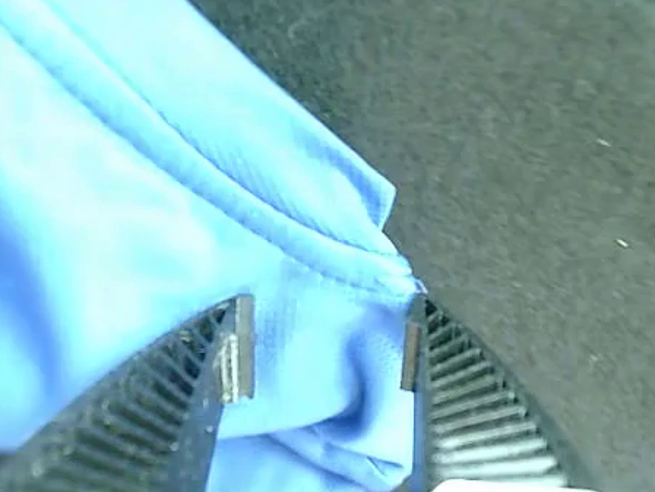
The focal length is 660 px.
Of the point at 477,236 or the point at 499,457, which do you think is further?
the point at 477,236

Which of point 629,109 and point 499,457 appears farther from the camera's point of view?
point 629,109

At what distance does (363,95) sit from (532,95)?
0.036m

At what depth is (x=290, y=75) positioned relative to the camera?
0.470ft

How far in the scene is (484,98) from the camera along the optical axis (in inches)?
5.64

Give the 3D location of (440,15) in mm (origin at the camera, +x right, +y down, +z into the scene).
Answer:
(24, -48, 137)

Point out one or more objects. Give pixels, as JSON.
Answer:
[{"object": "blue shirt", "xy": [73, 158]}]

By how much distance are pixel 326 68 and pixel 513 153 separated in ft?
0.148

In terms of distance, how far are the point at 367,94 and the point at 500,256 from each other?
0.160 ft

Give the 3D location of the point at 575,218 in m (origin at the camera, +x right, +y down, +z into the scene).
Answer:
(0.056, -0.006, 0.152)

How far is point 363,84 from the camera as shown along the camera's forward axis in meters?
0.143

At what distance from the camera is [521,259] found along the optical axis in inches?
6.15

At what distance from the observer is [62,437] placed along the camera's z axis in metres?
0.088

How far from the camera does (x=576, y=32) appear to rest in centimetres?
13.8

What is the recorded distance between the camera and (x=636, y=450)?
0.177m

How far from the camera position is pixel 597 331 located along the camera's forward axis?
16.3 cm

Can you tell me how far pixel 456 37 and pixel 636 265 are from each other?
67 millimetres
